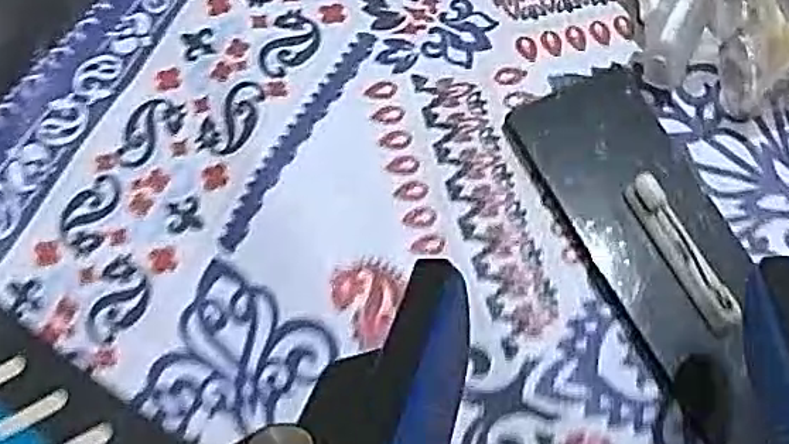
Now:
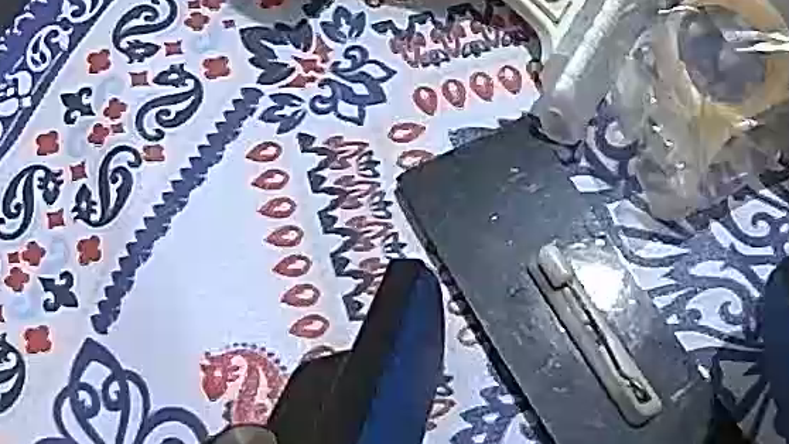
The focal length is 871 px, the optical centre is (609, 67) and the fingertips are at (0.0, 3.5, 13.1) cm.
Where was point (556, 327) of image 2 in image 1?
[648, 247]
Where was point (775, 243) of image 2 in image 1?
out of view
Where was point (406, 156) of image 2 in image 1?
[511, 97]
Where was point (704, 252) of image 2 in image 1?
[770, 188]
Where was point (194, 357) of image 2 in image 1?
[323, 271]
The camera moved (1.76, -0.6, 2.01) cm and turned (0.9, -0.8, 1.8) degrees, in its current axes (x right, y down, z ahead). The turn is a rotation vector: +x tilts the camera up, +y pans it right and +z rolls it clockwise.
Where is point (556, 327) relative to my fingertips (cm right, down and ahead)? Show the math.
Same point in image 1: (648, 247)
Lens distortion: small
Corrected for the turn = (648, 247) rotated by (-0.9, 0.8, -1.8) degrees = (666, 260)
Parallax in x = 666 - 556 = 110 px
Pixels from centre = 666 - 609 = 57 px
Depth = (focal length · move right - pixels from centre · move ahead) / parallax = (871 · 1.76 - 57 · 2.01) / 110 = (1532.96 - 114.57) / 110 = 1418.39 / 110 = 12.9 cm
Right of the camera ≈ -0.8 cm
Down from the camera ≈ 4.0 cm
From the fingertips = (right, down, depth) - fingertips = (-0.8, 4.0, 12.9) - (0.0, 3.5, 13.1) = (-0.8, 0.5, -0.2) cm
Between the fingers? yes
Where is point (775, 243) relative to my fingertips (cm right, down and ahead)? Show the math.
Same point in image 1: out of view, so can't triangulate
Depth by eye ≈ 14.1 cm
Right of the camera = (x - centre x) · depth / focal length = (775 - 609) · 14.1 / 871 = 2.7 cm
Down from the camera = (y - centre y) · depth / focal length = (243 - 67) · 14.1 / 871 = 2.8 cm
From the fingertips = (right, down, depth) - fingertips = (2.7, 2.8, 14.1) - (0.0, 3.5, 13.1) = (2.7, -0.7, 1.0) cm
Between the fingers? maybe
